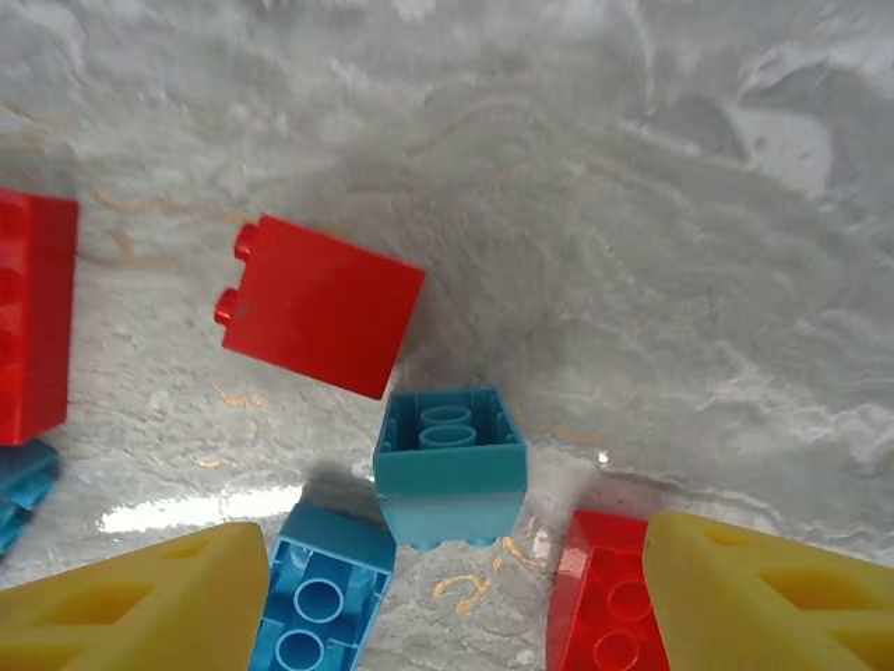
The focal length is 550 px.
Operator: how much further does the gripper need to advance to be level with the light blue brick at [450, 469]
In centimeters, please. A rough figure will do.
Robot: 2 cm ahead.
